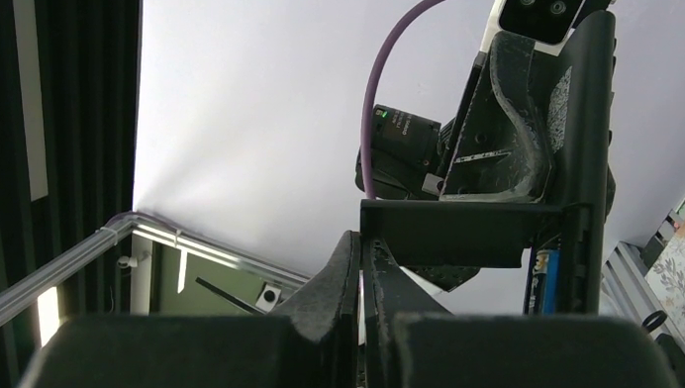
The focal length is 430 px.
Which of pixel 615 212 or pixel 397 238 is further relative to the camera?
pixel 615 212

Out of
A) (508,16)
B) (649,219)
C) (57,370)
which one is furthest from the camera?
(649,219)

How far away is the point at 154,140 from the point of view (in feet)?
2.832

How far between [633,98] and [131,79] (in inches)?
96.39

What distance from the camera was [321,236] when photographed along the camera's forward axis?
2.815ft

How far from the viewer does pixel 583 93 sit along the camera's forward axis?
0.473ft

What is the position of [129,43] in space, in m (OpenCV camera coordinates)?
(-1.135, -0.805, 2.315)

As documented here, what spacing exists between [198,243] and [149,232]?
0.112 metres

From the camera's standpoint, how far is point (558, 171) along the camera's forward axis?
0.470 ft

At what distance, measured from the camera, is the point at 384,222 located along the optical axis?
0.136m

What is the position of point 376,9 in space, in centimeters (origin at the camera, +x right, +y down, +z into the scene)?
(5.3, -28.4, 65.0)

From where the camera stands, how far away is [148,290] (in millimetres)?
3068

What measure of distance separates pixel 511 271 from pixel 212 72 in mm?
654

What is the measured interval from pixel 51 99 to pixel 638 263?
2.289 m

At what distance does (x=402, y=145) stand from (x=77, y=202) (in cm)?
248.8

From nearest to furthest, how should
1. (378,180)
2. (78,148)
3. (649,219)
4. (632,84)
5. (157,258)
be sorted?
(378,180), (632,84), (649,219), (78,148), (157,258)

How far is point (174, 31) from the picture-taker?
2.470 feet

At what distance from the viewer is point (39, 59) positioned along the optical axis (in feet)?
5.995

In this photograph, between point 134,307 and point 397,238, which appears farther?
point 134,307

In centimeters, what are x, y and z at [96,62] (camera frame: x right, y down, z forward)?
(-118.7, -63.4, 210.6)

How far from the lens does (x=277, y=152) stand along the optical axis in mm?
804

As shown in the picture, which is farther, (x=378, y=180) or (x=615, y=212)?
(x=615, y=212)

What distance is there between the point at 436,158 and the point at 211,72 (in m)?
0.585
